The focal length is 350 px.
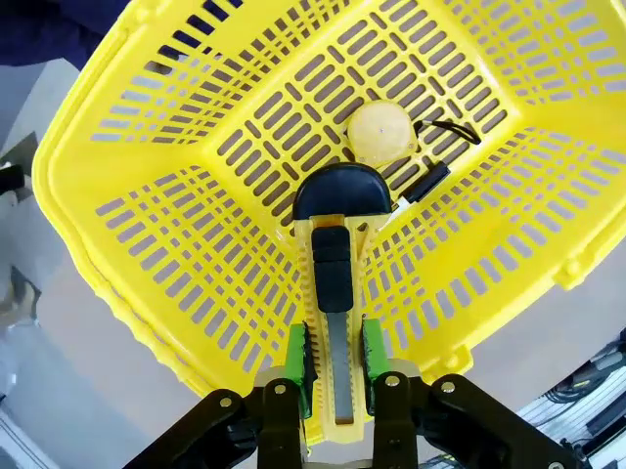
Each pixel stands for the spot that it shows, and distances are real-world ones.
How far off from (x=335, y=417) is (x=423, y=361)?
2.58 inches

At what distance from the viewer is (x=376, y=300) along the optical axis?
10.68 inches

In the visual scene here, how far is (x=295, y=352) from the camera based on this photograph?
4.96 inches

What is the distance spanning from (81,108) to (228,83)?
13.1cm

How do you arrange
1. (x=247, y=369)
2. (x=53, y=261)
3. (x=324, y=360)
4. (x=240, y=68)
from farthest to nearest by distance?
1. (x=53, y=261)
2. (x=240, y=68)
3. (x=247, y=369)
4. (x=324, y=360)

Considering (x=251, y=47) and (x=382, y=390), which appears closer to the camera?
(x=382, y=390)

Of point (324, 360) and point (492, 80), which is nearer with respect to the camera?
point (324, 360)

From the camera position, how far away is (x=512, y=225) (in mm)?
212

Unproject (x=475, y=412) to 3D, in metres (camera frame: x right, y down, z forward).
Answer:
(0.046, 0.049, 0.083)

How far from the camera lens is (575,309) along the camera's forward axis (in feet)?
1.172

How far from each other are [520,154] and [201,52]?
260 millimetres

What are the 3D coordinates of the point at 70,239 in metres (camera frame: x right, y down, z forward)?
(-0.146, 0.002, 0.180)

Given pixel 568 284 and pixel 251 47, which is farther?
pixel 251 47

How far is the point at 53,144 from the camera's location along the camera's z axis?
16.3 centimetres

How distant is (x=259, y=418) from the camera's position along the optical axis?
0.095 metres

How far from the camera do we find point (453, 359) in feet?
0.579

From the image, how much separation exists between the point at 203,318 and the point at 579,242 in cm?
23.5

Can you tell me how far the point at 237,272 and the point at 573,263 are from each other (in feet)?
0.780

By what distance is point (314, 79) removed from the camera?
310 mm

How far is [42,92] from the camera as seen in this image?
123.3 cm

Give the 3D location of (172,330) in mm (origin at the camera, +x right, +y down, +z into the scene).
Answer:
(-85, 57, 201)

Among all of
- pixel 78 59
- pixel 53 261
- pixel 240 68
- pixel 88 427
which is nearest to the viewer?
pixel 240 68

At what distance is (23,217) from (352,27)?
1910 millimetres
